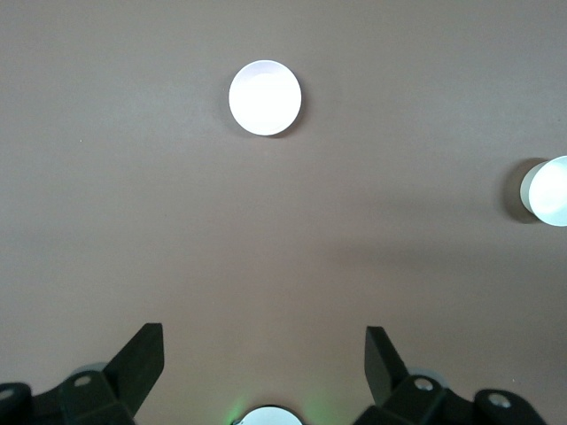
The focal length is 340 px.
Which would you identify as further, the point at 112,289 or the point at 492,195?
the point at 112,289

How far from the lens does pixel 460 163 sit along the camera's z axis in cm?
60.9

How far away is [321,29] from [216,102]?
21.9cm

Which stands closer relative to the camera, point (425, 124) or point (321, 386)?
point (425, 124)

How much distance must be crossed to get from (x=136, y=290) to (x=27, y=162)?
0.32 metres

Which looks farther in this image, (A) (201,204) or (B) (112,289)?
(B) (112,289)

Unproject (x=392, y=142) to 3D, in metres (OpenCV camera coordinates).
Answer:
(0.190, -0.132, 0.610)

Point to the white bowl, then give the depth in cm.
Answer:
(549, 190), 58.5 cm

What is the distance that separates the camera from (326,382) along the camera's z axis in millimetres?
704

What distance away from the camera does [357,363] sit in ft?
2.27

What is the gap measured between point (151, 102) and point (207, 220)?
23.7 cm

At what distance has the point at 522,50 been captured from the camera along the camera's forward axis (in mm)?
570

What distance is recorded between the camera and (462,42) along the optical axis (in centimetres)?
57.3

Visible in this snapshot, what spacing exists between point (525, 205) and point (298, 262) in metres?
0.42

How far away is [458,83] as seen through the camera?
585 millimetres

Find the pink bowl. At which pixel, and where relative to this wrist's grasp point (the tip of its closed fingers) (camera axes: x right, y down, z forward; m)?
[264,97], offset (-0.028, -0.271, 0.439)

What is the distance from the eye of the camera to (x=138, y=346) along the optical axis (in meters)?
0.13

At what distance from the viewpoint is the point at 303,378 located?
70.5cm

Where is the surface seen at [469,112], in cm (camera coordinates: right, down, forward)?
(31.8, -18.1, 59.2)
